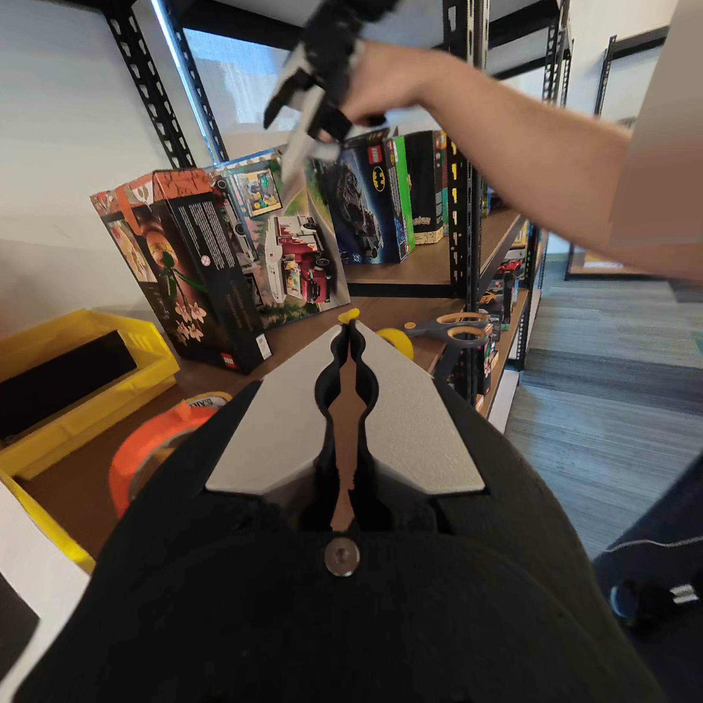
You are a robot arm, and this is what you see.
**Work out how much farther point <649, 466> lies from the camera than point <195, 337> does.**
89.5 cm

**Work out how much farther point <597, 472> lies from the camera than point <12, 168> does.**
90.3 cm

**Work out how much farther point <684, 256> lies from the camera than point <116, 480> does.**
4.4 cm

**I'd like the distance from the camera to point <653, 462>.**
135.7 cm

